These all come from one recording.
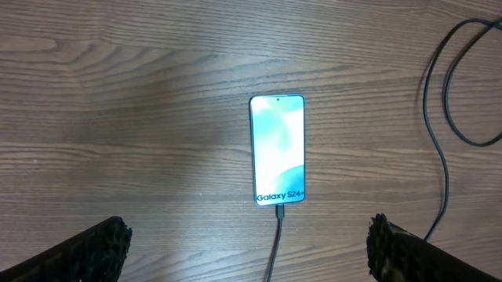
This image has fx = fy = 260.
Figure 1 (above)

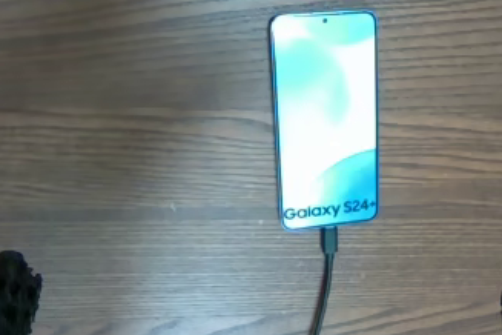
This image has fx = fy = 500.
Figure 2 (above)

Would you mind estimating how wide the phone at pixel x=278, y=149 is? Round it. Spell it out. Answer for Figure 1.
three inches
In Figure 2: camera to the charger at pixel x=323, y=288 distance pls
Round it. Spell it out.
sixteen inches
